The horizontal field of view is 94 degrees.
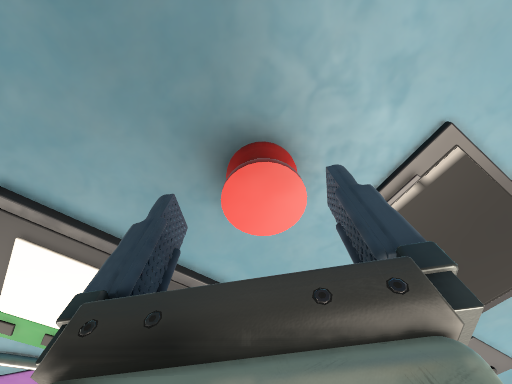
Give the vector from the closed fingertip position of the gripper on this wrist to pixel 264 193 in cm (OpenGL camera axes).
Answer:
(0.9, 0.3, -3.6)

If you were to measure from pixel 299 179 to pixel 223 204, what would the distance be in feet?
0.21

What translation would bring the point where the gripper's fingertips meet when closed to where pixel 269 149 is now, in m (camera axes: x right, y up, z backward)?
(0.014, 0.043, -0.059)

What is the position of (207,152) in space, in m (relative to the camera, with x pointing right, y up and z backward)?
(-0.046, 0.038, -0.226)

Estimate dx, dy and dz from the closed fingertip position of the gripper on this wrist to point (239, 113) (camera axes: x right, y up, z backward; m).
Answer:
(-0.012, 0.074, -0.056)

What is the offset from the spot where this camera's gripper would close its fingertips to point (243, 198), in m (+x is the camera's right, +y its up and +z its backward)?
(-0.008, -0.001, -0.037)

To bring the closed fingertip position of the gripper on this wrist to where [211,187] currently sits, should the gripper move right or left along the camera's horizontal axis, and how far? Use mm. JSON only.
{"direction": "left", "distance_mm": 43}

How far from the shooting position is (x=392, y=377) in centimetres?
4.1

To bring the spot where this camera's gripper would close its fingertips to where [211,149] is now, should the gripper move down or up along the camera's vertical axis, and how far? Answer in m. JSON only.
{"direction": "up", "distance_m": 0.045}

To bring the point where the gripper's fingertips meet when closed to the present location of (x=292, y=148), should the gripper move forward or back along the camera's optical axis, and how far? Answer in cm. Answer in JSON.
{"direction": "forward", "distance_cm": 7.2}

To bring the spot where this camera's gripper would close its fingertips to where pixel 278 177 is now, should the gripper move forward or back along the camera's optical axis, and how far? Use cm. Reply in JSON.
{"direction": "forward", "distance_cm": 2.9}

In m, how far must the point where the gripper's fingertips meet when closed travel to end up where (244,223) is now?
0.06

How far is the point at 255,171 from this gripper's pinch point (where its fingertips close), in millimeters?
33

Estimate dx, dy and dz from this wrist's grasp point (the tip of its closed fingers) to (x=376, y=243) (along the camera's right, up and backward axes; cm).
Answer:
(4.5, -1.4, 7.0)

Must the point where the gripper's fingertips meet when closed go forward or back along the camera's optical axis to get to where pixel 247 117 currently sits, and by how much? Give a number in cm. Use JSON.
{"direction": "forward", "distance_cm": 5.8}

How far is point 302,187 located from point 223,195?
6.3 cm

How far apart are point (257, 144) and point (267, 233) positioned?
8.0 cm

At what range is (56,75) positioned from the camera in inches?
7.58

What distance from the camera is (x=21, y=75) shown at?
192mm

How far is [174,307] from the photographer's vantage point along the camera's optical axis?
2.46 inches
